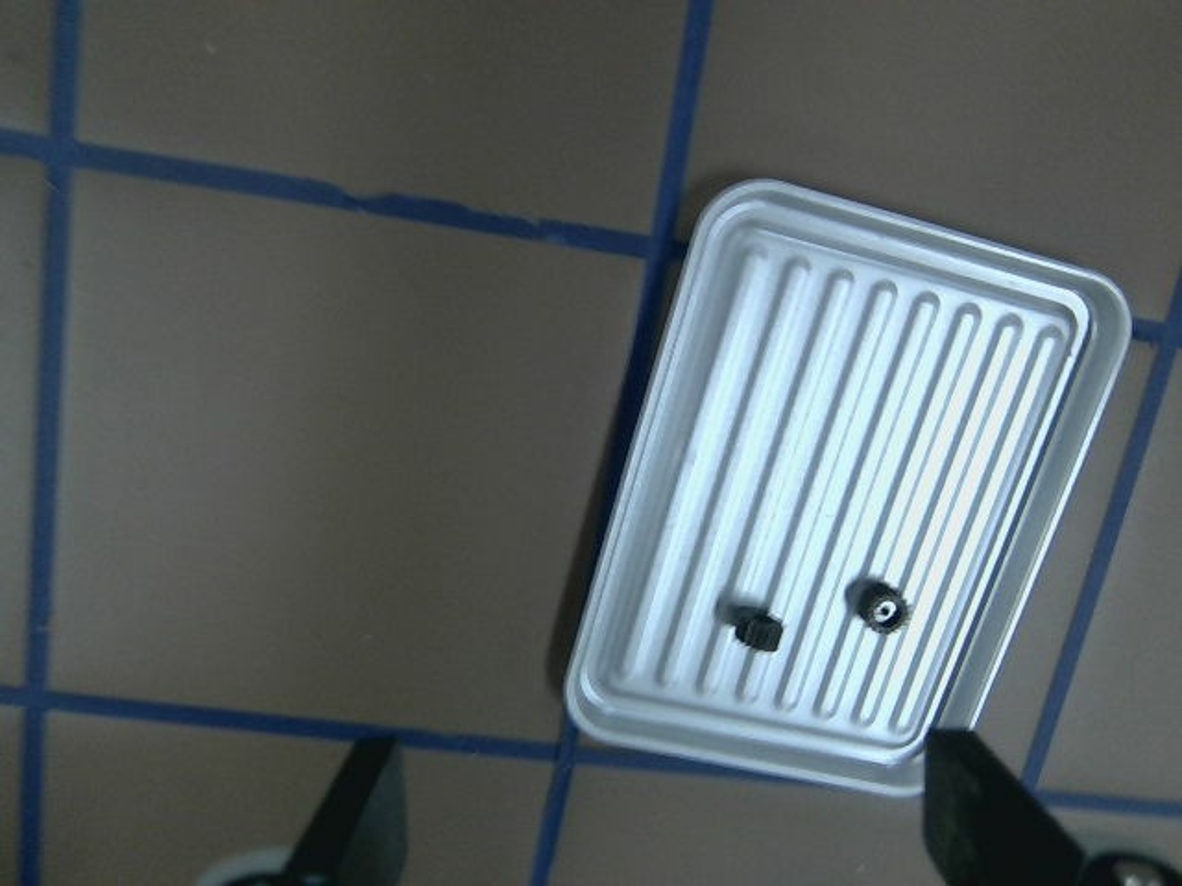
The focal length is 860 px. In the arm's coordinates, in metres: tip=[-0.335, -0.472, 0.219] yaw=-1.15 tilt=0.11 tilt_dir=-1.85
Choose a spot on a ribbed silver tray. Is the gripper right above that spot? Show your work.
Ribbed silver tray: at (880, 386)
Going straight down, the gripper lands at: (581, 484)
Gap right in the picture ≈ 0.132 m
Gap up in the picture ≈ 0.040 m
Picture right, in the arm's axes = (cos(yaw), sin(yaw)) = (cos(-1.15), sin(-1.15)) = (0.408, -0.913)
Picture up, in the arm's axes = (-sin(yaw), cos(yaw)) = (0.913, 0.408)
Move = gap right × picture right + gap up × picture up = 0.132 × (0.408, -0.913) + 0.040 × (0.913, 0.408) = (0.090, -0.104) m
New position = tip + move = (-0.335, -0.472) + (0.090, -0.104) = (-0.245, -0.576) m
Distance to move = √(0.090² + (-0.104)²) = 0.138 m
Lined up (within 0.02 m)? 0.138 ≥ 0.02, so no
